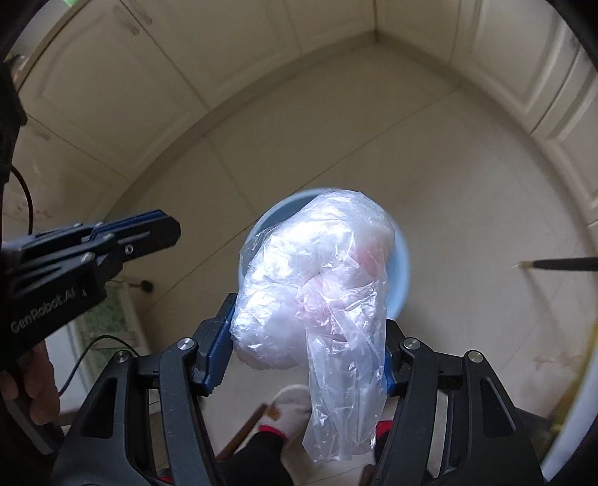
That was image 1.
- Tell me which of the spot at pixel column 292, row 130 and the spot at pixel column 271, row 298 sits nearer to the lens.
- The spot at pixel column 271, row 298.
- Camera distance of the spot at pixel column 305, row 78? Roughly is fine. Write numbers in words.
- Sixty-nine centimetres.
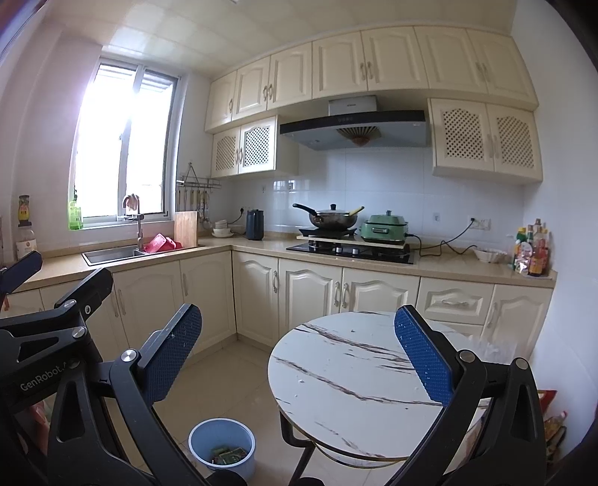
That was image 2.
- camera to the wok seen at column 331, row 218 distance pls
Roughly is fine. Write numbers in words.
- One hundred thirty-five centimetres.
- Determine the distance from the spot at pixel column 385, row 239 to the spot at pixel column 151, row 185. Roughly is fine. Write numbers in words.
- One hundred seventy-nine centimetres.
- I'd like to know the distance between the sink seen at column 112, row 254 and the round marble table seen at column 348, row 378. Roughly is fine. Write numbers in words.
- One hundred forty-eight centimetres.
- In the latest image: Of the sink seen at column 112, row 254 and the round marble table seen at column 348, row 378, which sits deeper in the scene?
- The sink.
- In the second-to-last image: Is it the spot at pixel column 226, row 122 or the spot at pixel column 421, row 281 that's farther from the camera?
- The spot at pixel column 226, row 122.
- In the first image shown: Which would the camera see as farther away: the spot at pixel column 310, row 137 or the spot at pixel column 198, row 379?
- The spot at pixel column 310, row 137.
